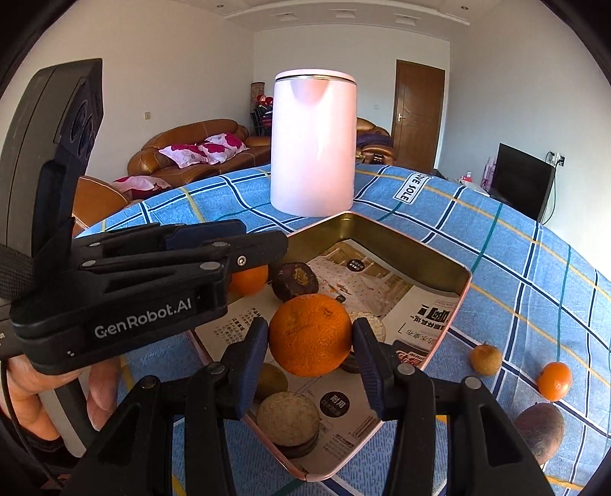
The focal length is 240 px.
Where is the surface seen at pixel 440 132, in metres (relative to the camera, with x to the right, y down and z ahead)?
(2.366, -2.341, 3.248)

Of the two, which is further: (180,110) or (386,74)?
(386,74)

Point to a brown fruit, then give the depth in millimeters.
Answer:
(486, 359), 130 millimeters

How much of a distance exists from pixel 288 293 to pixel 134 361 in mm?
142

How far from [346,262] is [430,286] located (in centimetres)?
9.2

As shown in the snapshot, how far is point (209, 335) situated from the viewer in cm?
16.6

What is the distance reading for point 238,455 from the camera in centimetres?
10.0

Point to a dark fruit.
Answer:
(539, 430)

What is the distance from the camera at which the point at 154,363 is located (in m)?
0.142

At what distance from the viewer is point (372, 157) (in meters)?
2.872

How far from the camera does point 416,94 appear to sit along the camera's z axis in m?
2.970

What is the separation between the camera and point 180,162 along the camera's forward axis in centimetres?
181.6

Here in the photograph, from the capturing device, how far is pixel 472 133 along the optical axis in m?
2.110

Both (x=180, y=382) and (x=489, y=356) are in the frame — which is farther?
(x=489, y=356)

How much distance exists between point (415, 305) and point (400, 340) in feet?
0.142

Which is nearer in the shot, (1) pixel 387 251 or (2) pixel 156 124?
(1) pixel 387 251

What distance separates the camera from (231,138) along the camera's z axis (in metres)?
2.558

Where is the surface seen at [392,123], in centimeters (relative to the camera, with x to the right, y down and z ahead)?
(147.9, -244.9, 341.4)

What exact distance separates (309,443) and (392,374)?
2.43 inches

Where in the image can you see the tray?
(464, 282)

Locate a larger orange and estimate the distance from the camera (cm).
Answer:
(310, 335), 10.6 cm
